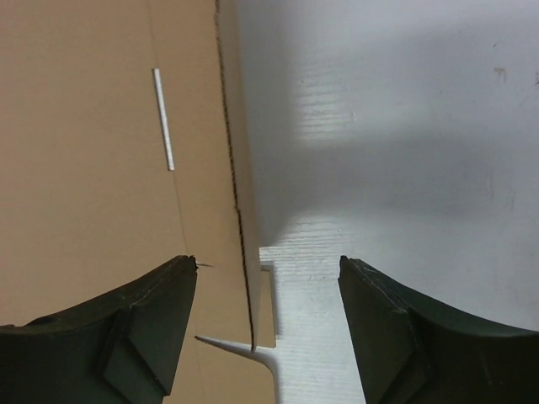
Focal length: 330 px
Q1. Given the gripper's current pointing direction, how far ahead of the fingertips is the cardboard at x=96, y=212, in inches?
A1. About 2.3 in

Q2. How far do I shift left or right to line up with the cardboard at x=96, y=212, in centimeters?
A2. 11.5 cm left

